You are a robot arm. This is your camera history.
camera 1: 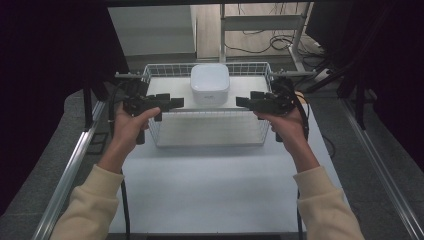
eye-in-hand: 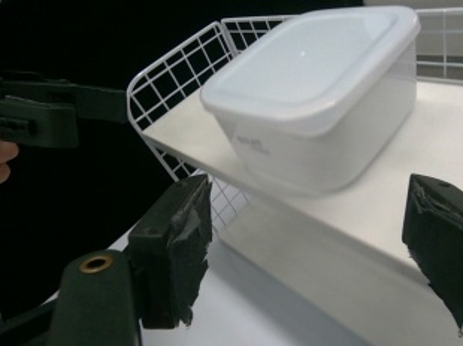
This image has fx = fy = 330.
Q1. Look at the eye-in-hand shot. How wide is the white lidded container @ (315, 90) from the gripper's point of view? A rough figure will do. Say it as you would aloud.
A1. Thirteen centimetres

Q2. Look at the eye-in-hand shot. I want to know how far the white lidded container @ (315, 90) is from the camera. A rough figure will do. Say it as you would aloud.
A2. Seventeen centimetres

